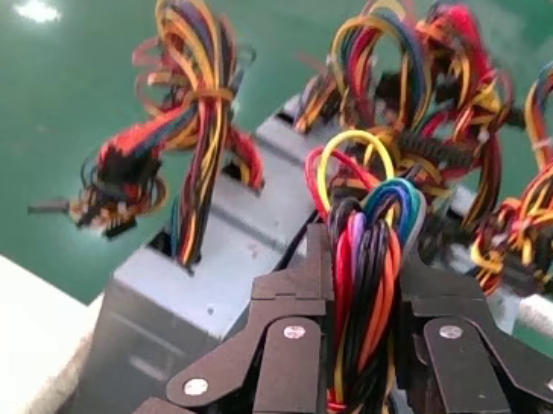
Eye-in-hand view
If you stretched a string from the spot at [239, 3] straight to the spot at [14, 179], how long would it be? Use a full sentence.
The distance separating the spot at [239, 3] and the spot at [14, 179] is roughly 127.3 centimetres.
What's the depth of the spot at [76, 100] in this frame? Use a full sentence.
Seen from the camera, the spot at [76, 100] lies at a depth of 195.3 centimetres.
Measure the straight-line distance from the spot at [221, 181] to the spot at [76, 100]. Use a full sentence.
The real-world distance between the spot at [221, 181] and the spot at [76, 100] is approximately 168.5 centimetres.
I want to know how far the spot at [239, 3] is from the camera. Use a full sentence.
The z-distance from the camera to the spot at [239, 3] is 259.1 centimetres.
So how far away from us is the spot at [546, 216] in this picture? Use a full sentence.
In this image, the depth of the spot at [546, 216] is roughly 33.3 centimetres.
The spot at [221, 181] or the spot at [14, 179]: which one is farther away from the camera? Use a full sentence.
Of the spot at [221, 181] and the spot at [14, 179], the one with the larger depth is the spot at [14, 179].
